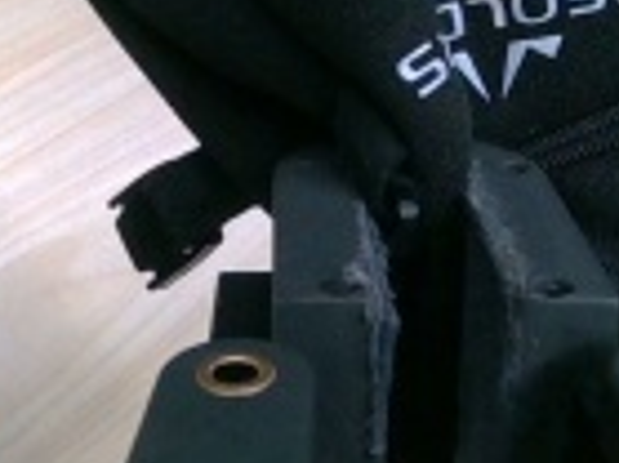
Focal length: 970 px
the surface at 607,149-to-surface at 171,131 depth gap ... 0.22 m.
the surface at 567,24-to-surface at 175,135 depth gap ... 0.22 m.
distance between the surface at 175,135 and the surface at 354,296 ... 0.24 m.
distance the surface at 567,24 to the surface at 505,117 ... 0.01 m.
Euclidean the surface at 171,131–the surface at 607,149 ... 0.23 m.
the surface at 594,24 z-depth ... 0.09 m.
sensor-to-surface at 505,117 distance ... 0.10 m.
the surface at 354,296 camera range ... 0.08 m.
